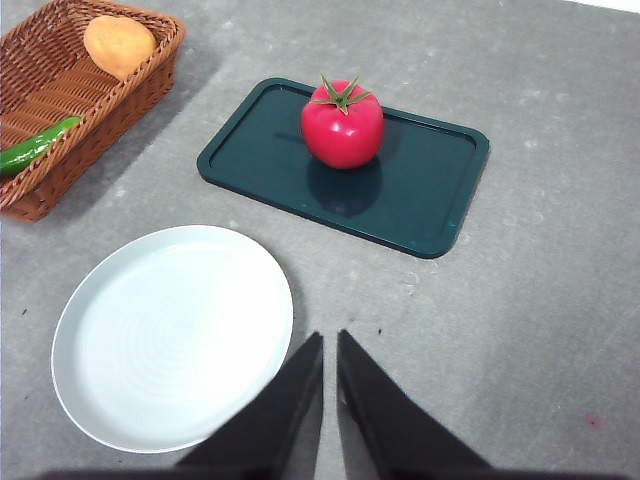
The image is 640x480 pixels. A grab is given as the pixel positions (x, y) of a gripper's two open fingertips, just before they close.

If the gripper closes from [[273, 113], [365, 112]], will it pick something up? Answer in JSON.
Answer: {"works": false, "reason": "finger_hits_object"}

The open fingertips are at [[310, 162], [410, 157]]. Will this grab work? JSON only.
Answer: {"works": false, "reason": "slips"}

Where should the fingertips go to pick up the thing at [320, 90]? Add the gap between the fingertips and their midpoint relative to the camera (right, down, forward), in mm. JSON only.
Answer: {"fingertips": [[294, 130], [389, 126]], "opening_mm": 90, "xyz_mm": [13, -104, 427]}

